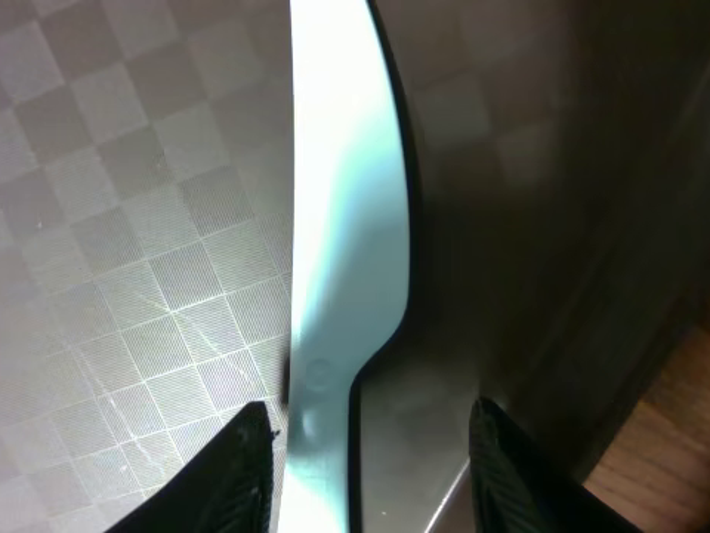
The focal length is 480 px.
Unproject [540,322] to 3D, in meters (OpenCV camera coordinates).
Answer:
(0.039, 0.012, 0.100)

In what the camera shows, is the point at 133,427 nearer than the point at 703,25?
No

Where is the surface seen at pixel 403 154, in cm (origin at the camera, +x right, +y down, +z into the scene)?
(0.9, -2.1, 9.2)

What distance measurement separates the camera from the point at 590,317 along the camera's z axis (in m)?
0.10

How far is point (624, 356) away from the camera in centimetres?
10.1

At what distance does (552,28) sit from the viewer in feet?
0.29

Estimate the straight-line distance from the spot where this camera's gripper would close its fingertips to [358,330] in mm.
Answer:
22

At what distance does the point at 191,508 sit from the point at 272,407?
0.149ft

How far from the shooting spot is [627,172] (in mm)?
93

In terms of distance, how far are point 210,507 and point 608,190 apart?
0.09m

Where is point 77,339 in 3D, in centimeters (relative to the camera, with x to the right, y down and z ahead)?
(-6.0, 1.6, 10.6)

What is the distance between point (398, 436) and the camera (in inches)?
4.21

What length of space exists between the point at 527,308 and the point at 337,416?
0.152 ft

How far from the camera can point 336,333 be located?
9.9 centimetres

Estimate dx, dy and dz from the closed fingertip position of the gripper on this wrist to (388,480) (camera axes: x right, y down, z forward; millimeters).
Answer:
(4, 14, 14)

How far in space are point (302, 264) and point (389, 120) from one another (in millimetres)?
33

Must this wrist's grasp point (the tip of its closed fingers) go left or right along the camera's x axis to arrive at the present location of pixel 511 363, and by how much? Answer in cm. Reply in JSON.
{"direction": "right", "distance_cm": 3.0}

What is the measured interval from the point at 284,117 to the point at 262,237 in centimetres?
2.4

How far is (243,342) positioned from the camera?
0.10m

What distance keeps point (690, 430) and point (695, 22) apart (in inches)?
3.34

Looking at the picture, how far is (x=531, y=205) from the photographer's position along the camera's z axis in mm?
95

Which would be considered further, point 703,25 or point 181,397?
point 181,397

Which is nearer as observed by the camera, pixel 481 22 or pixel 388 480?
pixel 481 22

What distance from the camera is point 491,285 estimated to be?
99 millimetres

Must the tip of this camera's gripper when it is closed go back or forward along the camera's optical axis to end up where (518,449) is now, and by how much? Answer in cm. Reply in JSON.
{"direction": "back", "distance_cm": 2.0}
